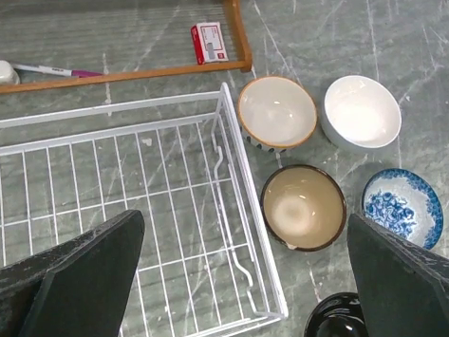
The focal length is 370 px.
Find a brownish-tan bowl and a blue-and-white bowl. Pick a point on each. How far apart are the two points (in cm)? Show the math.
Brownish-tan bowl: pixel (303, 206), depth ~ 51.9 cm
Blue-and-white bowl: pixel (401, 201), depth ~ 54.2 cm
Gap in the image plane ~ 14.7 cm
Depth gap = 54.2 - 51.9 = 2.3 cm
Straight-line distance = sqrt(gap in the image plane**2 + depth gap**2) = sqrt(14.7**2 + 2.3**2) = 14.9 cm
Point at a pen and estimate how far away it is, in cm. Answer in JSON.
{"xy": [46, 69], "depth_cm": 51.6}
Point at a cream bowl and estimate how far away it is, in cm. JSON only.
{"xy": [278, 112], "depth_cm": 54.7}
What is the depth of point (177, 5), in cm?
60.7
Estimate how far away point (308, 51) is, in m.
0.629
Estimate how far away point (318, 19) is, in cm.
65.8
